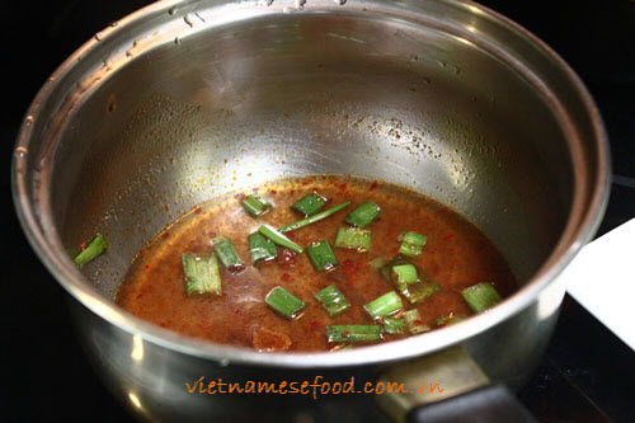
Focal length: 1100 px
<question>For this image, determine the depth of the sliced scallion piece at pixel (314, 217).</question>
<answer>About 37.0 cm</answer>
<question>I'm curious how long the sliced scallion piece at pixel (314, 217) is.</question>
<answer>About 2.5 cm</answer>
